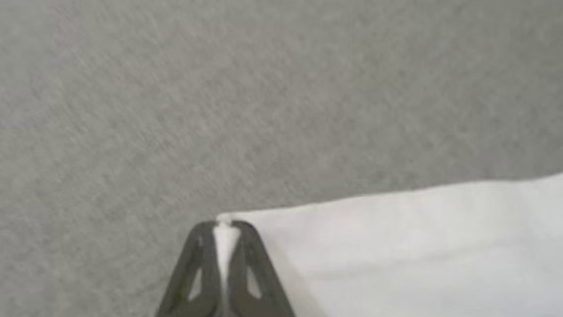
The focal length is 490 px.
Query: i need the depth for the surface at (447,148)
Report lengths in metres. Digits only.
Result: 0.140
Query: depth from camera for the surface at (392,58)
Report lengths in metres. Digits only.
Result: 0.156
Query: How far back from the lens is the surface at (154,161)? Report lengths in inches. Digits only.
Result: 5.3
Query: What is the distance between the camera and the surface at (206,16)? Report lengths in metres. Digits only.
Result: 0.163
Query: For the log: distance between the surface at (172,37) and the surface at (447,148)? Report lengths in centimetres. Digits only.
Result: 9.1
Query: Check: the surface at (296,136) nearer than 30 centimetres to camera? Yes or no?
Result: yes
